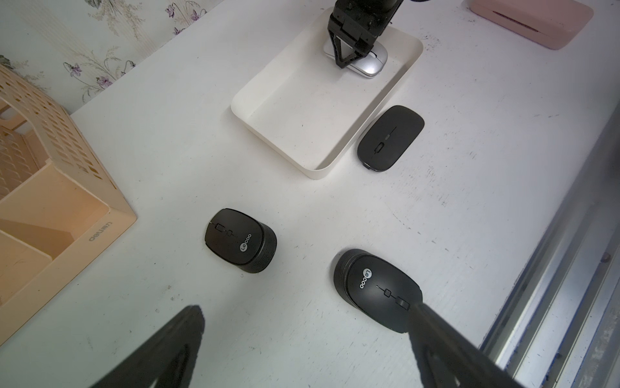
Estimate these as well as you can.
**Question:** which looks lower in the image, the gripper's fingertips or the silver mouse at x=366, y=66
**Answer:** The gripper's fingertips.

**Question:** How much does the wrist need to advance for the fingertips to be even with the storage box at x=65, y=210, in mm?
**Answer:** 188mm.

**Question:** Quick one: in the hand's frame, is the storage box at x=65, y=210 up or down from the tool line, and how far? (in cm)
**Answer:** Down 6.6cm.

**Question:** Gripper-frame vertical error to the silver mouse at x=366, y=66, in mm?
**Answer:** Up 98mm.

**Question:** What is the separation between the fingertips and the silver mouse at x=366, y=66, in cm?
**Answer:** 37.2cm.

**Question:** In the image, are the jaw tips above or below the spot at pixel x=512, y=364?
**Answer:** Above.

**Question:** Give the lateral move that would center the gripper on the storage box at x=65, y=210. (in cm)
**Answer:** Left 32.6cm.

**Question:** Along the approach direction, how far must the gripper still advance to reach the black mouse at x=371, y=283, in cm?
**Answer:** 10.4cm.

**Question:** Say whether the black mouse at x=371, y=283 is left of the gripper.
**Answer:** Nope.

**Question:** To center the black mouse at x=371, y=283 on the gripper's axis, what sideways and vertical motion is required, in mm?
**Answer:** Right 70mm, down 100mm.

